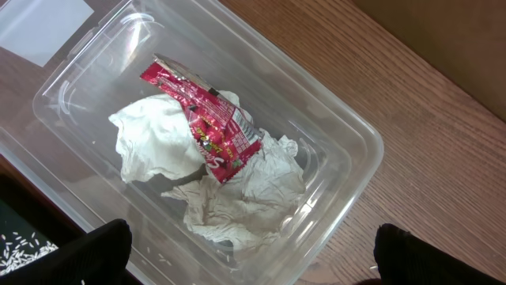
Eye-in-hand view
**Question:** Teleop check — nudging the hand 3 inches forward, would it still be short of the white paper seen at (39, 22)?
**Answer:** Yes.

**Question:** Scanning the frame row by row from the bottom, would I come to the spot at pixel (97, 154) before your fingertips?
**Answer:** No.

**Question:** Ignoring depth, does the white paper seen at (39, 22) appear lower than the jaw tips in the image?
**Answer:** No.

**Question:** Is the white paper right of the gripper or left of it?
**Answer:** Left.

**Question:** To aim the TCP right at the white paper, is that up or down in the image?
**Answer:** Up.

